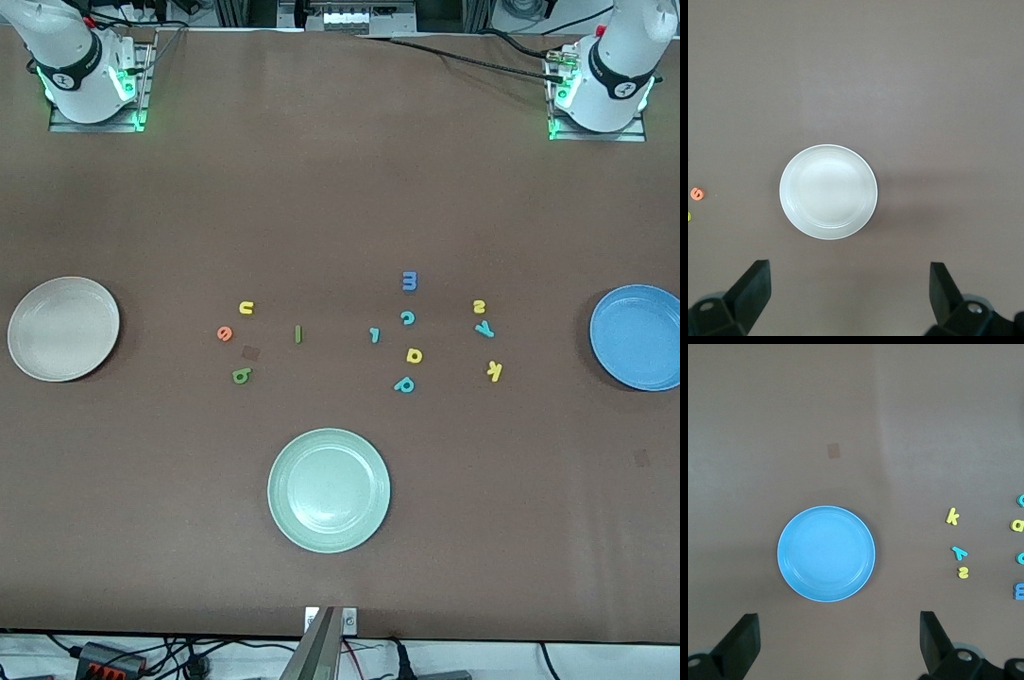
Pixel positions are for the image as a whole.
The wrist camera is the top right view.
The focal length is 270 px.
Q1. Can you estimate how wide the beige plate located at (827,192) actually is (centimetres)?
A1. Around 20 cm, I'd say.

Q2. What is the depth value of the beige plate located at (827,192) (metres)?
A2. The beige plate located at (827,192) sits about 0.57 m away.

